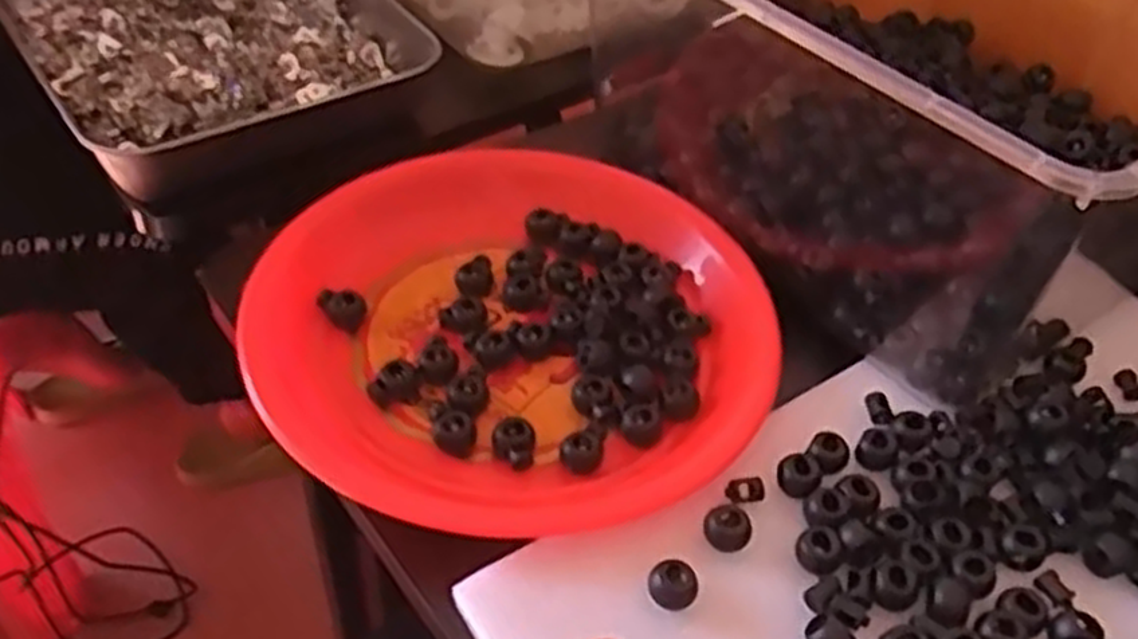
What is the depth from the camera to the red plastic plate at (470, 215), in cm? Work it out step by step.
Edge pixels: (234, 342), (780, 342)
True size parallel to the image plane ≈ 24.7 cm
Size in the image = 780 - 234 = 546 px
Focal length ≈ 990 px
Depth = focal length · true size / size in the image = 990 · 24.7 / 546 = 44.8 cm
